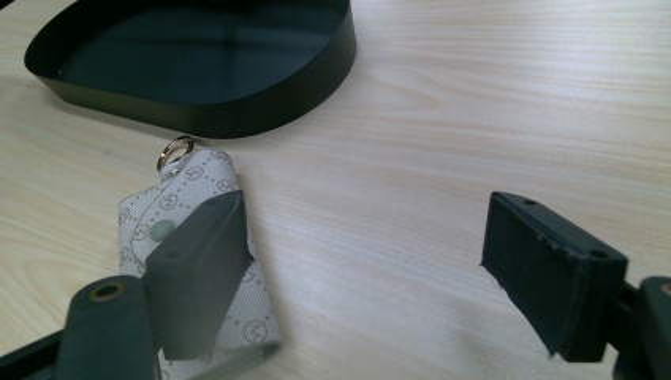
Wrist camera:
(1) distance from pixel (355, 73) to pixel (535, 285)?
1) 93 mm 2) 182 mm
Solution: 2
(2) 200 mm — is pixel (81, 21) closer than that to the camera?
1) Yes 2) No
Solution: 2
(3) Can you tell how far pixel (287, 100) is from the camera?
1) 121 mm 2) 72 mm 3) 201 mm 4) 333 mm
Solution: 3
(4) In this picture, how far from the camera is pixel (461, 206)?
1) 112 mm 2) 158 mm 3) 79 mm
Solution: 2
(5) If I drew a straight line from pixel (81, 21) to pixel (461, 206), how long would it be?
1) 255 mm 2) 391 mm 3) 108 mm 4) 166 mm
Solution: 2
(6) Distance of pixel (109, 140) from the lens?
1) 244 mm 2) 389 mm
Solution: 1
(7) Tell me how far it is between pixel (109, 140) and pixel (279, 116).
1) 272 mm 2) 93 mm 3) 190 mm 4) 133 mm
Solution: 4
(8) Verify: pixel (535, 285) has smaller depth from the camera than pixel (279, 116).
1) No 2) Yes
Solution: 2
